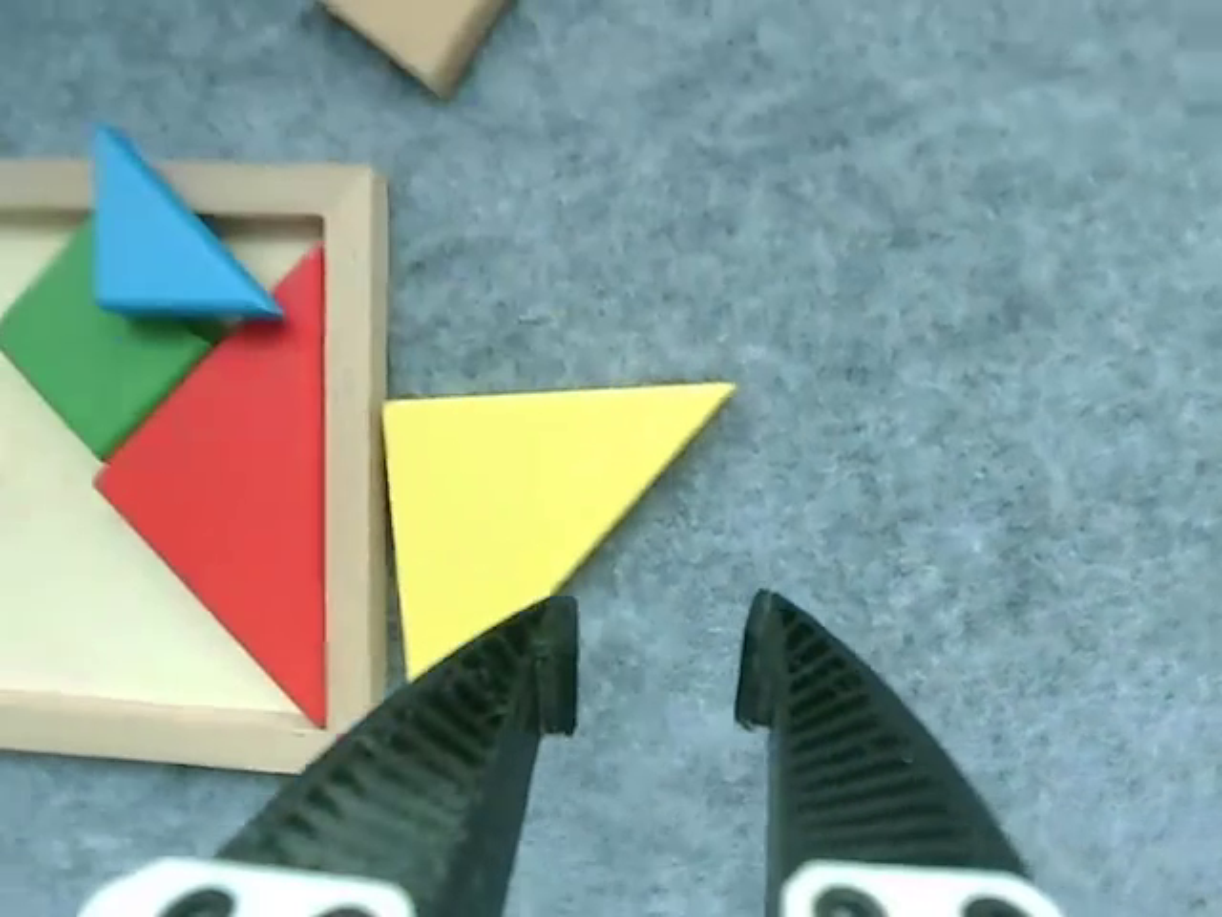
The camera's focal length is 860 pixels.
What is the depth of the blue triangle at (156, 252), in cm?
15.6
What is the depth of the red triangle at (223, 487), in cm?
17.6
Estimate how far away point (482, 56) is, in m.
0.166
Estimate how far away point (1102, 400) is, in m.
0.158
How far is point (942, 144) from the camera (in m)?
0.159
